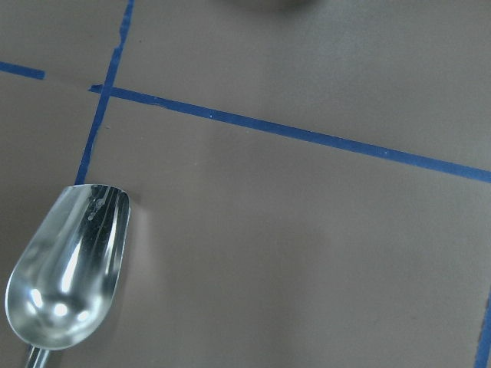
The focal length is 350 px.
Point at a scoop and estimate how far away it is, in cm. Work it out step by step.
Location: (65, 274)
Edge pixels: (16, 263), (115, 288)
Size in pixels = √((115 − 16)² + (288 − 263)²) = 102 px
Real size ≈ 9.1 cm
Depth = focal length × real size / size in pixels = 350 × 9.1 / 102 = 31.2 cm
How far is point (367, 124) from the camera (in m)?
0.33
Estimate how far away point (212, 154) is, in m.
0.35
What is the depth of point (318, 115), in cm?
34.0
